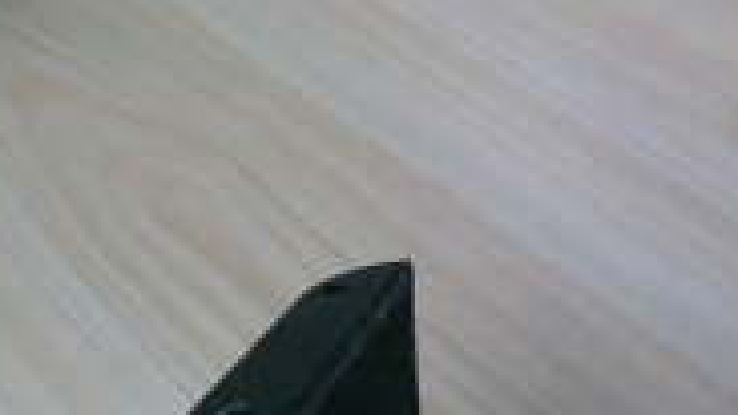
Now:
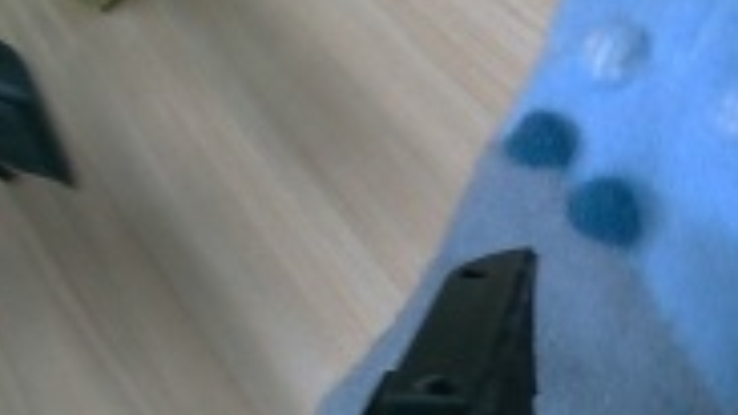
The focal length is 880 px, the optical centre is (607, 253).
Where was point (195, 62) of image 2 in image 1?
out of view
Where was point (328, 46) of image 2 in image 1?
out of view
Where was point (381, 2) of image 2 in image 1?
out of view
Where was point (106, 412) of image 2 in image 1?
out of view
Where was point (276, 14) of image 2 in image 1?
out of view
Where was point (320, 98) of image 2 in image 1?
out of view
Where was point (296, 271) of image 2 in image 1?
out of view
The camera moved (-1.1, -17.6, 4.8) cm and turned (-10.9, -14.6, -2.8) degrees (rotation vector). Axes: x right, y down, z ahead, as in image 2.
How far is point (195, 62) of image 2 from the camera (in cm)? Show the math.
In image 1: out of view, so can't triangulate
Depth ≈ 22.8 cm
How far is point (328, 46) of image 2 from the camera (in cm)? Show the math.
In image 1: out of view, so can't triangulate
Depth ≈ 21.5 cm
